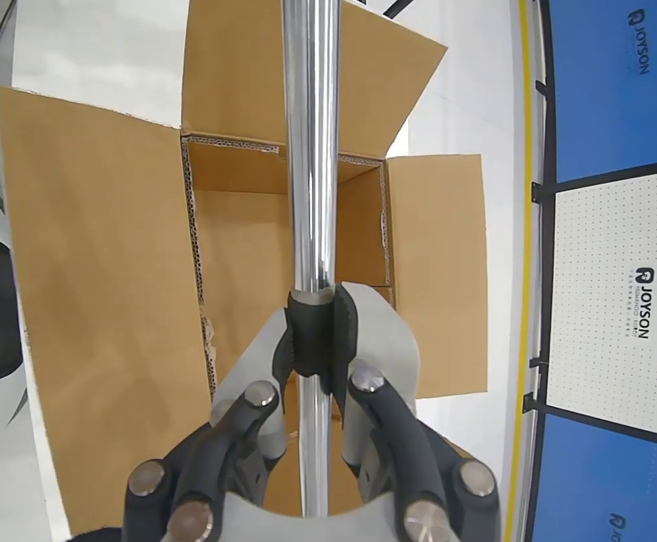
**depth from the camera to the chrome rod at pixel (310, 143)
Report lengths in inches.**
4.0 inches

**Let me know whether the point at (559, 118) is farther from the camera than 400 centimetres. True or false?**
false

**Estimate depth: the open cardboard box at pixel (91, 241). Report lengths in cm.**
21.4 centimetres

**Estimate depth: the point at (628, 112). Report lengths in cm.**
182.2 centimetres

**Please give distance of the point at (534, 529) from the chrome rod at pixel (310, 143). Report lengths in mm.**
3077 millimetres

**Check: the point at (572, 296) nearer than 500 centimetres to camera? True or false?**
true

